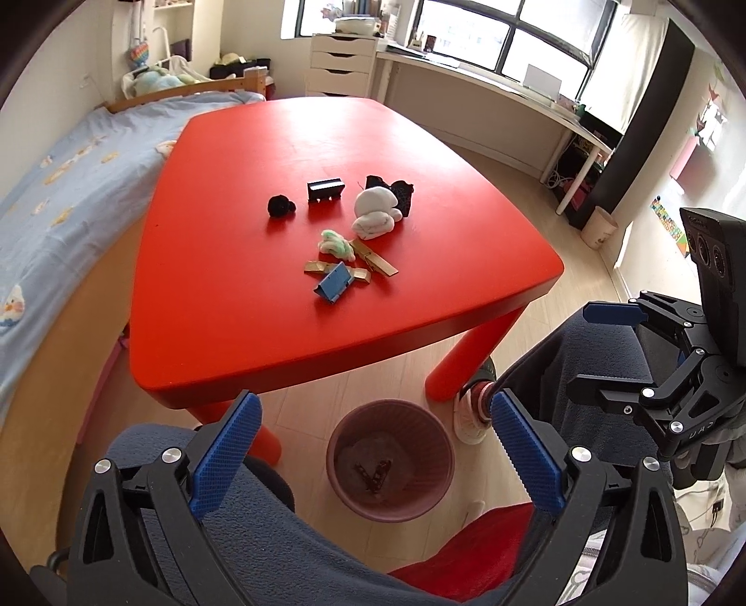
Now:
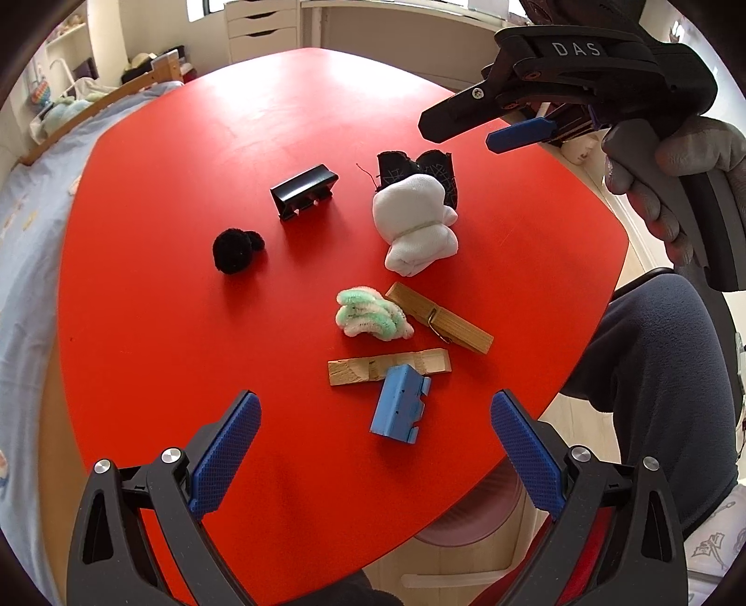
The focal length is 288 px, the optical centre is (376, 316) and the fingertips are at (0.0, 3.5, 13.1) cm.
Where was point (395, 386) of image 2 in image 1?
[333, 270]
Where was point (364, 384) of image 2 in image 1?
[320, 274]
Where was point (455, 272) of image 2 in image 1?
[393, 242]
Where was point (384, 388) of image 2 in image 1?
[328, 272]
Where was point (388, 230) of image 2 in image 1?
[358, 211]
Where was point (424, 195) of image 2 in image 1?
[379, 196]
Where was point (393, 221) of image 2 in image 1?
[361, 207]
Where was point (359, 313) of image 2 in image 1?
[328, 239]
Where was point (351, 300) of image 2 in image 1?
[327, 234]
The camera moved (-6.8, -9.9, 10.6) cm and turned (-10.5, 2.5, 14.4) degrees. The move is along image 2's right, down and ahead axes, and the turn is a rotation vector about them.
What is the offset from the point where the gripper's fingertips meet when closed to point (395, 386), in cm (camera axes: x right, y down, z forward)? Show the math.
Match in image 1: (333, 270)
Lens distortion: small
Corrected for the turn = (333, 270) rotated by (10.5, -2.5, -14.4) degrees = (300, 228)
Shift in y = 228 − 386 = -158 px
Pixels from centre = 228 − 316 = -88 px
Depth = (focal length × move down − pixels from centre × move ahead) ÷ shift = (288 × (-9.9) − (-88) × 10.6) ÷ (-158) = (-2851.2 − (-932.8)) ÷ (-158) = -1918.4 ÷ (-158) = 12.1 cm
Right of the camera = (x − centre x) × depth ÷ focal length = (395 − 376) × 12.1 ÷ 288 = 0.8 cm
Down from the camera = (y − centre y) × depth ÷ focal length = (386 − 316) × 12.1 ÷ 288 = 2.9 cm
Offset = (right, down, depth) − fingertips = (0.8, 2.9, 12.1) − (0.0, 3.5, 13.1) = (0.8, -0.6, -1.0) cm
Is that point where the fingertips would close? yes
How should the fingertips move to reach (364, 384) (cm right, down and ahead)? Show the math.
Match in image 1: (320, 274)
Lens distortion: small
Corrected for the turn = (320, 274) rotated by (10.5, -2.5, -14.4) degrees = (288, 236)
Shift in y = 236 − 384 = -148 px
Pixels from centre = 236 − 316 = -80 px
Depth = (focal length × move down − pixels from centre × move ahead) ÷ shift = (288 × (-9.9) − (-80) × 10.6) ÷ (-148) = (-2851.2 − (-848)) ÷ (-148) = -2003.2 ÷ (-148) = 13.5 cm
Right of the camera = (x − centre x) × depth ÷ focal length = (364 − 376) × 13.5 ÷ 288 = -0.6 cm
Down from the camera = (y − centre y) × depth ÷ focal length = (384 − 316) × 13.5 ÷ 288 = 3.2 cm
Offset = (right, down, depth) − fingertips = (-0.6, 3.2, 13.5) − (0.0, 3.5, 13.1) = (-0.6, -0.3, 0.4) cm
Is that point where the fingertips would close? yes
